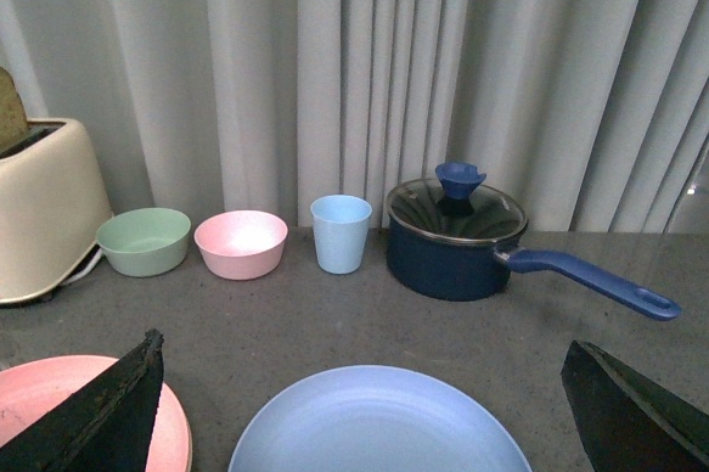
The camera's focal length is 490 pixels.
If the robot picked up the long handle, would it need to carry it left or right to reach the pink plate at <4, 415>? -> left
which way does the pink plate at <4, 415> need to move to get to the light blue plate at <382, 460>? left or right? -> right
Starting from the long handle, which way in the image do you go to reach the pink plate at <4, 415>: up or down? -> down
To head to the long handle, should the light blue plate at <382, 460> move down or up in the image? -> up
